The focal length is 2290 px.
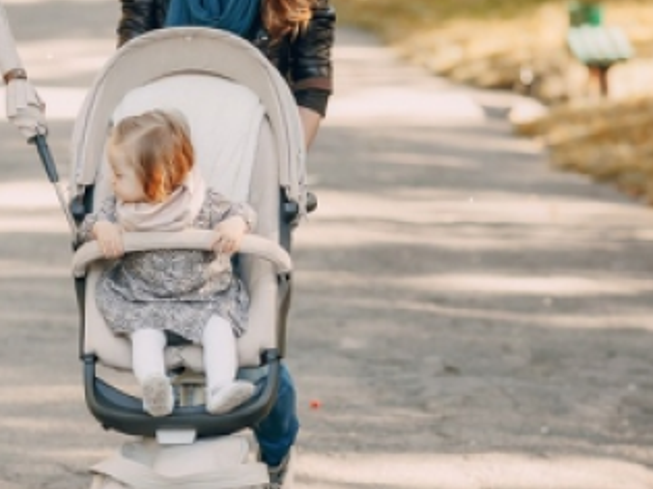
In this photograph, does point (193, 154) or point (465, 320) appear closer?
point (193, 154)

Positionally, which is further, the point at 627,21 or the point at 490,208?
the point at 627,21

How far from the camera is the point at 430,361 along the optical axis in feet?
30.6

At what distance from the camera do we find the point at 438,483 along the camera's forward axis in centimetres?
752

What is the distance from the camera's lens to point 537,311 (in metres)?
10.3

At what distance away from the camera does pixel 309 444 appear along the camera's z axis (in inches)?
315

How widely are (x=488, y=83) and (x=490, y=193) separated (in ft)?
16.8

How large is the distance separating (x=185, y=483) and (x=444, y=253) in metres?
6.23

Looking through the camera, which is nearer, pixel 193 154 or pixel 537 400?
pixel 193 154

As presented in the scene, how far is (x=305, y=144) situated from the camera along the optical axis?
5.83 metres

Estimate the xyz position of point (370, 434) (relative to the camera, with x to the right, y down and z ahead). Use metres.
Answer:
(0.16, 0.68, 8.18)

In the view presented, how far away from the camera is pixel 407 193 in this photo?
1337 centimetres

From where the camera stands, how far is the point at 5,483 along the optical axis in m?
7.40

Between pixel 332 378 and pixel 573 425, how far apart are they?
111 cm

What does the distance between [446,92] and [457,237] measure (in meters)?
6.14

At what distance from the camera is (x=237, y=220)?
5.49m

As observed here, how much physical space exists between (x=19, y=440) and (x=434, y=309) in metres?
2.87

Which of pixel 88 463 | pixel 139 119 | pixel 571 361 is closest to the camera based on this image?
pixel 139 119

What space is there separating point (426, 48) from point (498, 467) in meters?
13.1

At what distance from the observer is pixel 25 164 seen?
14190 mm

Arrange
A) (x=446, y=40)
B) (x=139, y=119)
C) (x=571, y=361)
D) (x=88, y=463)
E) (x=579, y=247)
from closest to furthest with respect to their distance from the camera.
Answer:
(x=139, y=119) < (x=88, y=463) < (x=571, y=361) < (x=579, y=247) < (x=446, y=40)

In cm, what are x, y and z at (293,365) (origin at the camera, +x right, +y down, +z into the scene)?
(-13, 49, 920)

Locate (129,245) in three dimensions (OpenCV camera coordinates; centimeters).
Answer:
(-47, 0, 542)
